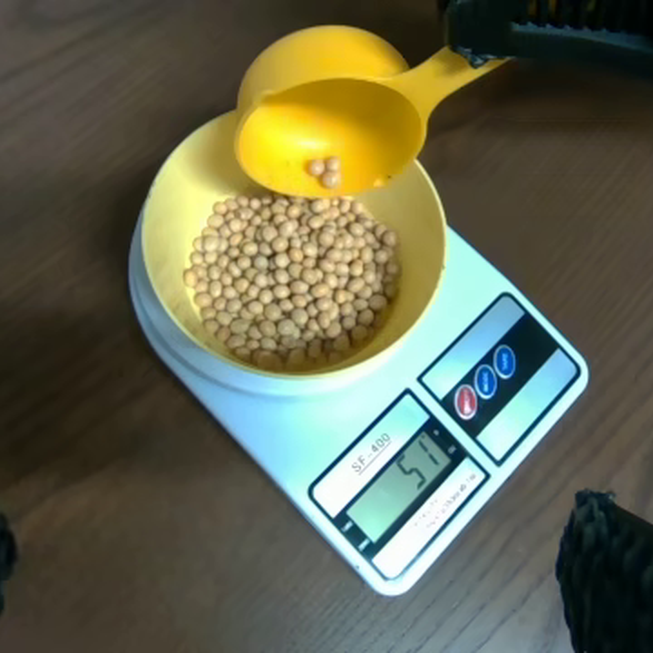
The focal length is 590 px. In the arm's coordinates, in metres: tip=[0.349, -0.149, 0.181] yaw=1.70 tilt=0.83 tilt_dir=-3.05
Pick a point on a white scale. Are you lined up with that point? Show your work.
White scale: at (497, 380)
Going straight down, the gripper lands at: (269, 551)
Offset right in the picture ≈ 0.109 m
Offset up in the picture ≈ 0.080 m
Picture right, in the arm's axes = (cos(yaw), sin(yaw)) = (cos(1.70), sin(1.70)) = (-0.129, 0.992)
Picture up, in the arm's axes = (-sin(yaw), cos(yaw)) = (-0.992, -0.129)
Move = offset right · picture right + offset up · picture up = 0.109 · (-0.129, 0.992) + 0.080 · (-0.992, -0.129) = (-0.093, 0.098) m
Target = tip + move = (0.349, -0.149) + (-0.093, 0.098) = (0.256, -0.051) m
Distance to move = √((-0.093)² + 0.098²) = 0.135 m
Lined up (within 0.02 m)? 0.135 ≥ 0.02, so no
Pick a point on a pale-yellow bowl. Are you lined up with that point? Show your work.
Pale-yellow bowl: at (167, 216)
Going straight down, the gripper lands at: (269, 551)
Offset right in the picture ≈ -0.047 m
Offset up in the picture ≈ 0.131 m
Picture right, in the arm's axes = (cos(yaw), sin(yaw)) = (cos(1.70), sin(1.70)) = (-0.129, 0.992)
Picture up, in the arm's axes = (-sin(yaw), cos(yaw)) = (-0.992, -0.129)
Move = offset right · picture right + offset up · picture up = -0.047 · (-0.129, 0.992) + 0.131 · (-0.992, -0.129) = (-0.124, -0.064) m
Target = tip + move = (0.349, -0.149) + (-0.124, -0.064) = (0.225, -0.213) m
Distance to move = √((-0.124)² + (-0.064)²) = 0.140 m
Lined up (within 0.02 m)? 0.140 ≥ 0.02, so no
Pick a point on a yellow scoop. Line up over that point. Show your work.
Yellow scoop: at (323, 126)
Going straight down, the gripper lands at: (269, 551)
Offset right in the picture ≈ 0.014 m
Offset up in the picture ≈ 0.141 m
Picture right, in the arm's axes = (cos(yaw), sin(yaw)) = (cos(1.70), sin(1.70)) = (-0.129, 0.992)
Picture up, in the arm's axes = (-sin(yaw), cos(yaw)) = (-0.992, -0.129)
Move = offset right · picture right + offset up · picture up = 0.014 · (-0.129, 0.992) + 0.141 · (-0.992, -0.129) = (-0.142, -0.004) m
Target = tip + move = (0.349, -0.149) + (-0.142, -0.004) = (0.207, -0.153) m
Distance to move = √((-0.142)² + (-0.004)²) = 0.142 m
Lined up already (within 0.02 m)? 0.142 ≥ 0.02, so no
